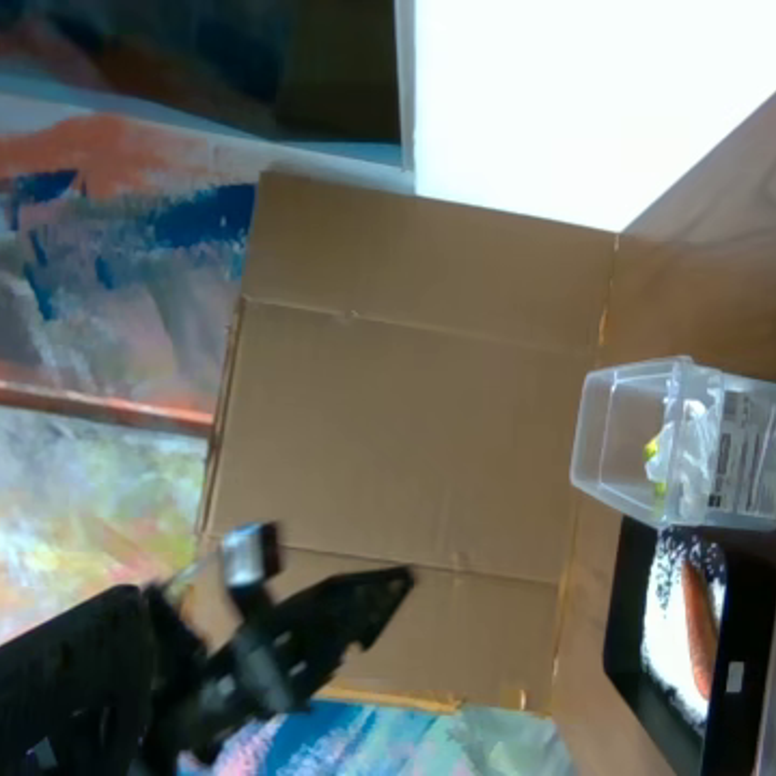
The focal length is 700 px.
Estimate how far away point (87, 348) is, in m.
1.117
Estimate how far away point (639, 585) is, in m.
0.788
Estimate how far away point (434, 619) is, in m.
1.136
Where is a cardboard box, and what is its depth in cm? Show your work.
Position in the image: (419, 343)
Edge pixels: (364, 691), (435, 202)
Size in pixels = √((435 - 364)² + (691 - 202)²) = 494 px
Real size ≈ 80.7 cm
Depth = focal length · real size / size in pixels = 700 · 80.7 / 494 = 114.4 cm
